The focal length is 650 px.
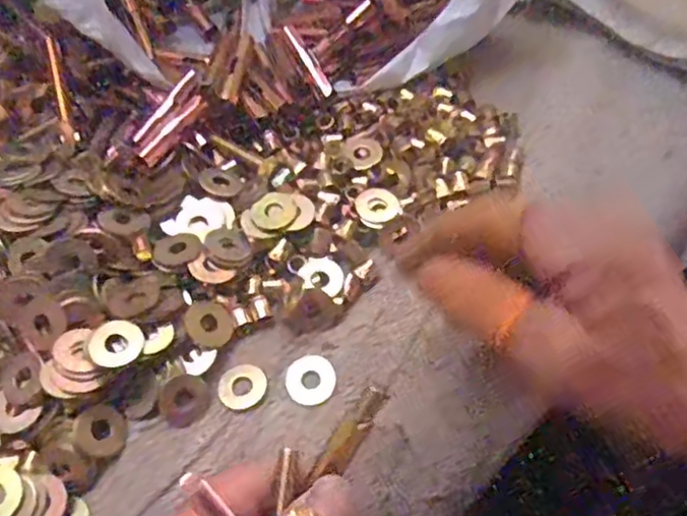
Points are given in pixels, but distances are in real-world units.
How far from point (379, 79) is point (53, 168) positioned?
0.169m

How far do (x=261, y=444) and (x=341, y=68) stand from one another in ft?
0.648

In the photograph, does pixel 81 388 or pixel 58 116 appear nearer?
pixel 81 388

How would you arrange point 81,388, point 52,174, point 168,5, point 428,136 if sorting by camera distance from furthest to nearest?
1. point 168,5
2. point 428,136
3. point 52,174
4. point 81,388

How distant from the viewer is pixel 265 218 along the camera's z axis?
29.4cm

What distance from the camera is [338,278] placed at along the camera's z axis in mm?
290

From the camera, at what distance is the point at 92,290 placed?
0.880 feet

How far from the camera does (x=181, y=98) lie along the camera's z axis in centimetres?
31.6

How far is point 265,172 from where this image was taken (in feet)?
1.029

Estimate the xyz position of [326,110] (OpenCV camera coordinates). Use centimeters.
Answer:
(-0.9, -7.9, 34.6)

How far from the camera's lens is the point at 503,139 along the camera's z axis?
0.328 meters

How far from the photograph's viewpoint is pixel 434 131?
0.325m

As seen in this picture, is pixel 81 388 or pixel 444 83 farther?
pixel 444 83

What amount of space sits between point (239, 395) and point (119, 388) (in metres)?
0.049

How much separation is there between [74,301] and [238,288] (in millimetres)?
69

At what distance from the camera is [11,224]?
27.4 centimetres

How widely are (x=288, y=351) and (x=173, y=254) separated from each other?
6.6 centimetres

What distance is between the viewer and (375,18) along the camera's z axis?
0.339 metres

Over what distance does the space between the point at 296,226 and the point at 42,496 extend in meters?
0.150

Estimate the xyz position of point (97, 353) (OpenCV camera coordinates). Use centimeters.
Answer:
(-9.6, 3.7, 25.1)

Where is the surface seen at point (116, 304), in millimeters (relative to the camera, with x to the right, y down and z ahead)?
(-95, 19, 268)

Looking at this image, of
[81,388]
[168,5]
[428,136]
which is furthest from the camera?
[168,5]

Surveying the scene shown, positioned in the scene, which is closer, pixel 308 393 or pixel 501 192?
pixel 308 393
